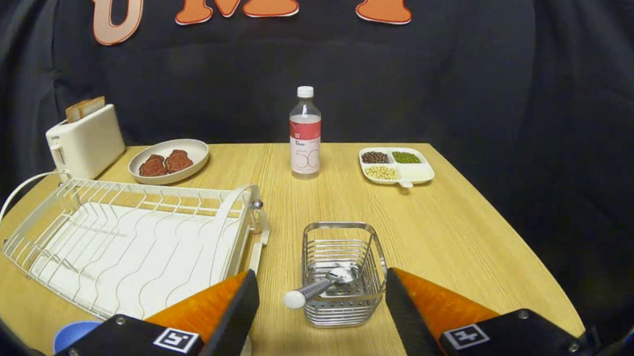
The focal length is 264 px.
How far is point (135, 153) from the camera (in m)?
0.594
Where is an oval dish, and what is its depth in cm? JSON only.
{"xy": [168, 160], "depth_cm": 53.4}
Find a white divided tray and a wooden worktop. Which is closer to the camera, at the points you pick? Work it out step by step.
White divided tray: at (397, 166), depth ≈ 52.4 cm
Wooden worktop: at (466, 230), depth ≈ 35.6 cm
Depths: 35.6 < 52.4
Closer to the camera: wooden worktop
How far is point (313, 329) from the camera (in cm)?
22.6
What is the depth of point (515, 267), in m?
0.268
